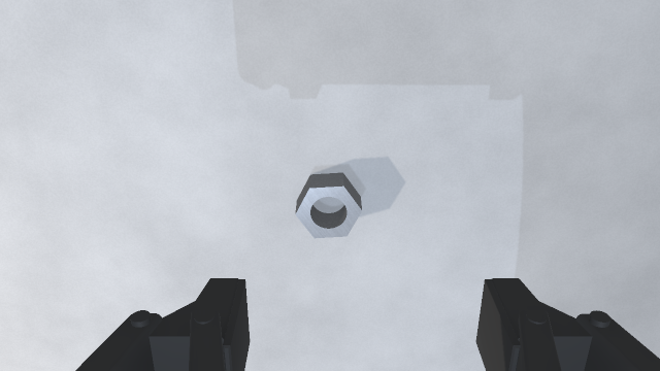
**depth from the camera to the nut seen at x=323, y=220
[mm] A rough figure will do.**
263

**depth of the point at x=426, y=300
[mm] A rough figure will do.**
293

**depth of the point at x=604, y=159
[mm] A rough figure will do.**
256

